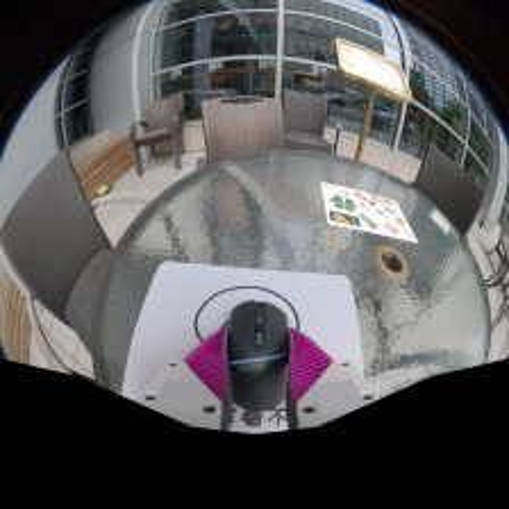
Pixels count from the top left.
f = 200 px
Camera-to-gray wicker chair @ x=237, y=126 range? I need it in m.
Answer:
~0.977 metres
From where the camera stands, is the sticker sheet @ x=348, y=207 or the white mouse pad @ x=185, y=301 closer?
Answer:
the white mouse pad
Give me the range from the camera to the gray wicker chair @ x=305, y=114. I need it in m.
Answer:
~1.808 metres
